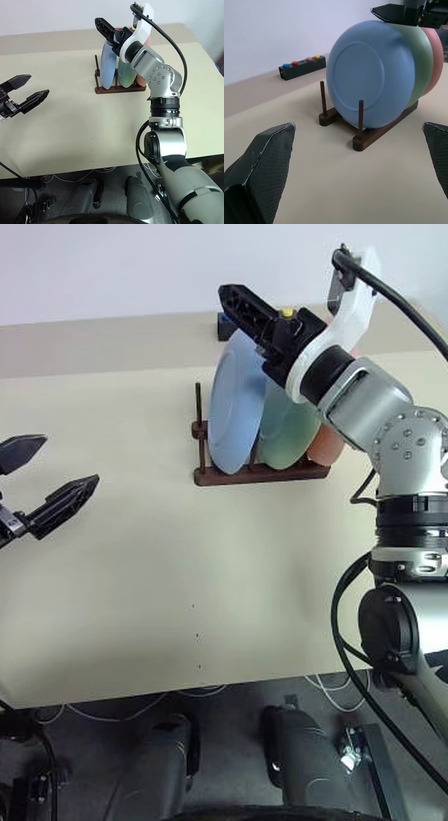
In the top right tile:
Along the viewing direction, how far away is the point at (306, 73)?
Roughly 63.5 cm.
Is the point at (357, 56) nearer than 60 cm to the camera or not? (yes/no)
Yes
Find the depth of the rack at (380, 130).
Approximately 31.9 cm.
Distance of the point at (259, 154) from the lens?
Somewhere near 6.5 cm.
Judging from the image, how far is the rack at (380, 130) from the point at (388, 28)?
Somewhere around 16.3 cm.
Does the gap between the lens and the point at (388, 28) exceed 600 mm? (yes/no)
No
